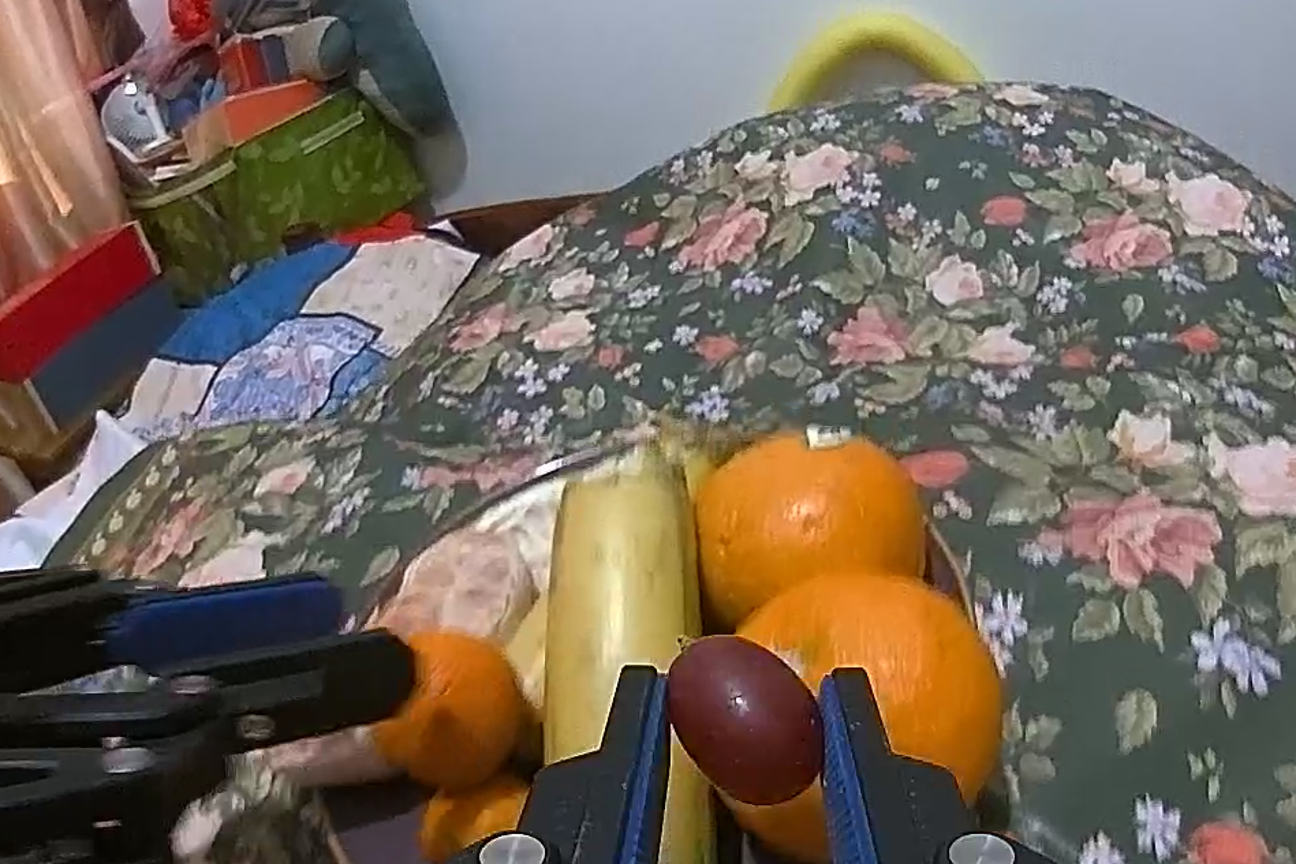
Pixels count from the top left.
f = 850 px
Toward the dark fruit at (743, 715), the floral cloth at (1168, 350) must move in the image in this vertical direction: down.
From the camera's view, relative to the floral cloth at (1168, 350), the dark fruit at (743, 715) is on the left.
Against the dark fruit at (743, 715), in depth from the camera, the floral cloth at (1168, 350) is farther.
